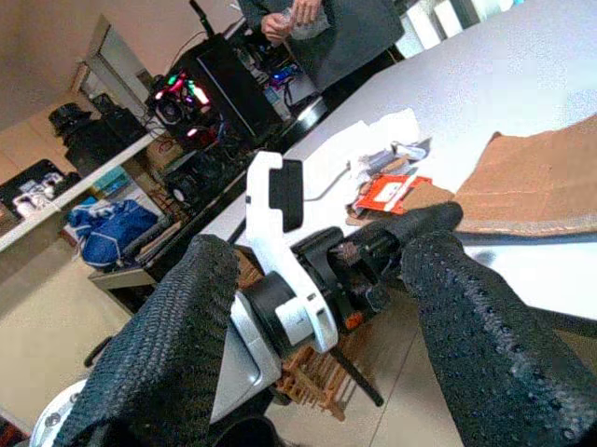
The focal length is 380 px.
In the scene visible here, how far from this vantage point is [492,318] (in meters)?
0.066

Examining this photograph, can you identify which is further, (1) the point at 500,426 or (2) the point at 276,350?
(2) the point at 276,350

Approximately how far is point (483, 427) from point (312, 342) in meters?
0.153

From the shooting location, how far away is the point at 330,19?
105.8 cm

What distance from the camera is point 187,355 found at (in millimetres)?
65

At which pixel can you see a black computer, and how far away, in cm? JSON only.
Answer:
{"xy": [224, 88], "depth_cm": 120.2}

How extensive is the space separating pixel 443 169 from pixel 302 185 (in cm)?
20.5

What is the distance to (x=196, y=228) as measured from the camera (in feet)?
3.524

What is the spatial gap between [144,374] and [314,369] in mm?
1082

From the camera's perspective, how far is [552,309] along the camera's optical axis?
185mm

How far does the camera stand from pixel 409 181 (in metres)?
0.370

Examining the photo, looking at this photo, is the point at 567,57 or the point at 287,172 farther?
the point at 567,57

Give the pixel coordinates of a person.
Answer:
(317, 27)

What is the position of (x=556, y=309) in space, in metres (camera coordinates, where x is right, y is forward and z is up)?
(0.128, 0.183, -0.046)

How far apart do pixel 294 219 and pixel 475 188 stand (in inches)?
6.57

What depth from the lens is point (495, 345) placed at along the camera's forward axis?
63mm

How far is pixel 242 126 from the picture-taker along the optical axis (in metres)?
1.224

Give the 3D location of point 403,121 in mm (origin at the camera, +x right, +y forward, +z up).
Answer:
(126, 443, 113)

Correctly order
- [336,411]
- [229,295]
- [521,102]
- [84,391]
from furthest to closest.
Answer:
1. [336,411]
2. [521,102]
3. [229,295]
4. [84,391]
